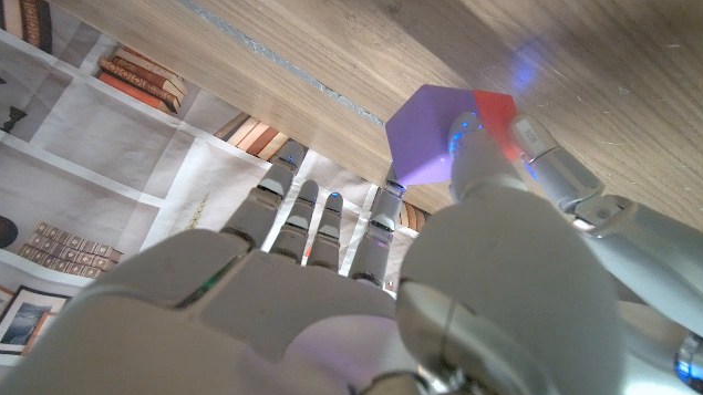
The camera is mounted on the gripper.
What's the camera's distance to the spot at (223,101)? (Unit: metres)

0.53 metres

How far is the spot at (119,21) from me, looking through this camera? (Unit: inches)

16 inches

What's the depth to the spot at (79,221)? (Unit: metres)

0.45 metres

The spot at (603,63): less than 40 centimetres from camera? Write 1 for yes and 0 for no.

1

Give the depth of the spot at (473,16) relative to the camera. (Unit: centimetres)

17 centimetres

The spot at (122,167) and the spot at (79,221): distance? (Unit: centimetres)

11 centimetres

